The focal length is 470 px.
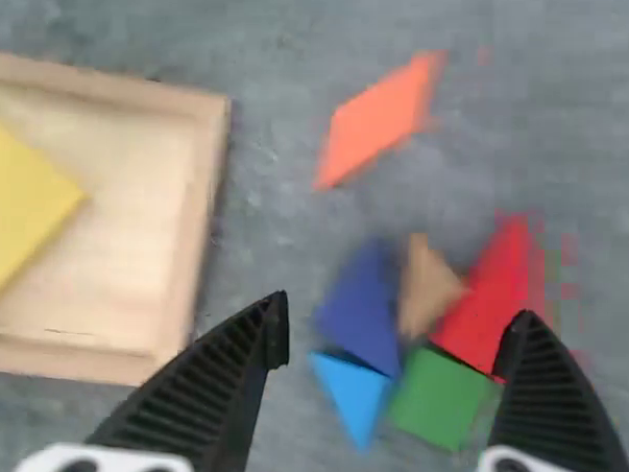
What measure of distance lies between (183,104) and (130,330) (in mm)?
91

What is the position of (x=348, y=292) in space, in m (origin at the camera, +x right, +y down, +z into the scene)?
(0.014, 0.024, 0.195)

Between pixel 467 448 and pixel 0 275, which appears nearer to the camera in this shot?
pixel 0 275

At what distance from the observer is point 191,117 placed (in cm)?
18.7

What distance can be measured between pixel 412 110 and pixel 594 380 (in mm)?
148

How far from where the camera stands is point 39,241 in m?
0.182

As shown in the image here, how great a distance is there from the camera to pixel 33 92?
18.4cm

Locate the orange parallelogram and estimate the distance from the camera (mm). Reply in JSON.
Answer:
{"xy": [379, 119], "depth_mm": 196}

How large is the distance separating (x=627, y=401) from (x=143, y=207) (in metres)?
0.232

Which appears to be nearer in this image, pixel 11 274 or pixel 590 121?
pixel 11 274

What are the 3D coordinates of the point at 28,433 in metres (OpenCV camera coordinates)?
(-0.114, 0.079, 0.190)

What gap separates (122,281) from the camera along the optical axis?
0.190 meters

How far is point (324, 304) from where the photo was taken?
0.200 meters

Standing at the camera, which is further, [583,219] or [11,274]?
[583,219]

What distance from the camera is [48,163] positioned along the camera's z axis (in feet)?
0.593

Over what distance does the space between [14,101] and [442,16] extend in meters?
0.177

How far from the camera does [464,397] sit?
0.198 m

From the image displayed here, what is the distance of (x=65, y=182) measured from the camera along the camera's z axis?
7.15 inches
